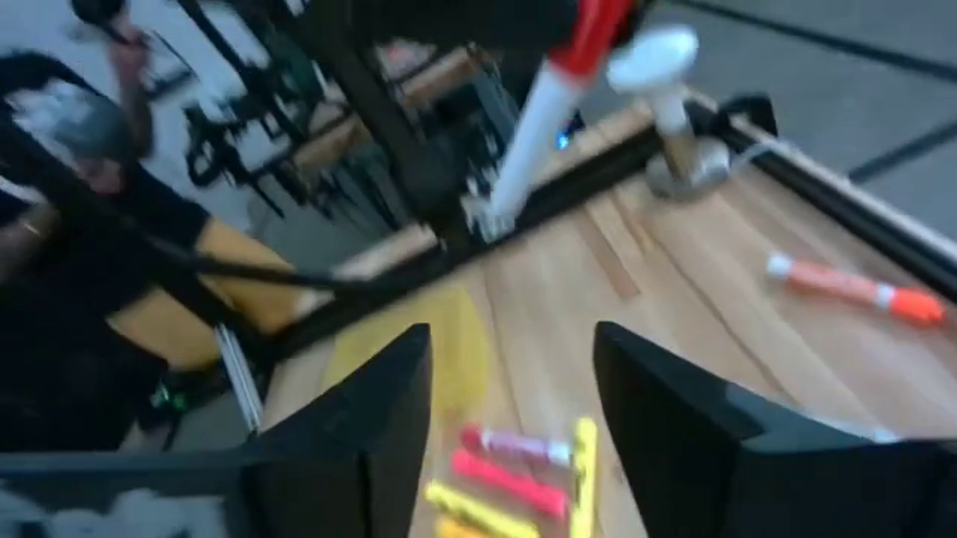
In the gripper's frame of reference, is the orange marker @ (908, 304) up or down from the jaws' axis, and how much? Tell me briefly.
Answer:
Shift 95 millimetres down.
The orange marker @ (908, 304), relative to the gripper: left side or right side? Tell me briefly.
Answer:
Pretty sure it's right.
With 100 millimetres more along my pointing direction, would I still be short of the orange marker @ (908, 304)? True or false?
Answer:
True.
